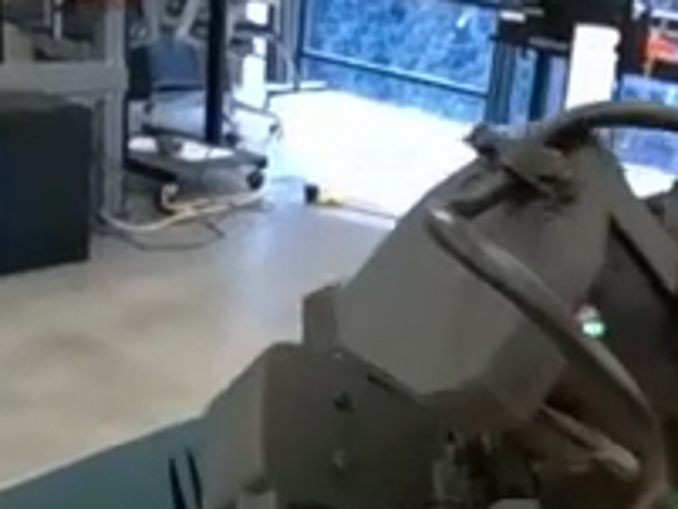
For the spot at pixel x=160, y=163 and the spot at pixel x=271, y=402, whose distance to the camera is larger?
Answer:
spot at pixel x=160, y=163
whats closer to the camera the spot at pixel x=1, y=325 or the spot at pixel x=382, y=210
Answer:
spot at pixel x=1, y=325
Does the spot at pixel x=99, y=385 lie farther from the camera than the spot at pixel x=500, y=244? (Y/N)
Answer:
Y
